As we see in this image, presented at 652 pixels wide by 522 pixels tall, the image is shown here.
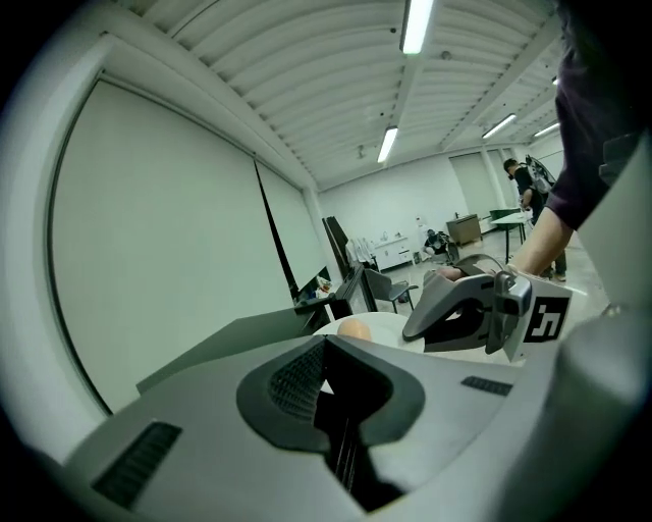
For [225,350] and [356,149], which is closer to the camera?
[225,350]

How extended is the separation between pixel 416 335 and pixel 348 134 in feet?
10.759

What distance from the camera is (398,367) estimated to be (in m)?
0.060

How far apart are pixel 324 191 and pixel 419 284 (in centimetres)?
352.6

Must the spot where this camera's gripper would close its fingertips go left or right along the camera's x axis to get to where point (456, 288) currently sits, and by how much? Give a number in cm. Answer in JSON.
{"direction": "right", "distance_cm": 12.6}

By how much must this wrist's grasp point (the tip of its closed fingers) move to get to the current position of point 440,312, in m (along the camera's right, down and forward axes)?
(0.112, 0.002, 0.024)

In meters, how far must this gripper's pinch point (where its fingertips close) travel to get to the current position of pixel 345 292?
0.322

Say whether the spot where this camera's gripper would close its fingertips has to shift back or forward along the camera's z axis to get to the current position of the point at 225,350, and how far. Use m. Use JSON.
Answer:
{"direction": "forward", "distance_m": 0.173}

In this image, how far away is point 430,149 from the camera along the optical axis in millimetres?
3467

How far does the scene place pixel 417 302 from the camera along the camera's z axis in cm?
211.8

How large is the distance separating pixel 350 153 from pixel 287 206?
2.068m

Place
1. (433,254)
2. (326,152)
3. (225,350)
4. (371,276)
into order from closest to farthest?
(225,350), (371,276), (326,152), (433,254)

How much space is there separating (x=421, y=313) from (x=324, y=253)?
352.8 cm

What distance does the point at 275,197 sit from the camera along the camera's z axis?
2.045 meters

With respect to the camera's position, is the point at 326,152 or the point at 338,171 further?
the point at 338,171

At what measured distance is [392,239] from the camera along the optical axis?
410.3 centimetres

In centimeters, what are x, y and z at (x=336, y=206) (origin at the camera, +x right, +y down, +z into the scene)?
(32.8, -154.7, 434.3)

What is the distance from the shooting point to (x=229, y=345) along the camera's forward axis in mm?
306

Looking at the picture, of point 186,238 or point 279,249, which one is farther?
point 279,249

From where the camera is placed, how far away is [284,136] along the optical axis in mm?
1957

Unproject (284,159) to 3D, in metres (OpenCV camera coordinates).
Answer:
(-0.655, -1.614, 2.191)

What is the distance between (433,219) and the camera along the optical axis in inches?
152.95

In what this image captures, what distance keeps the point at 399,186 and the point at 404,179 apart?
0.258 meters

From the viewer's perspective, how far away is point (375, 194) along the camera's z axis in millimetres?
4107

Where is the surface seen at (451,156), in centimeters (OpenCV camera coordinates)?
(398.9, -325.8, 350.3)

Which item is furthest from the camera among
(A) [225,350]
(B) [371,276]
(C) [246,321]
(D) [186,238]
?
(B) [371,276]

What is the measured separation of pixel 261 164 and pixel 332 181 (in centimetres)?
266.1
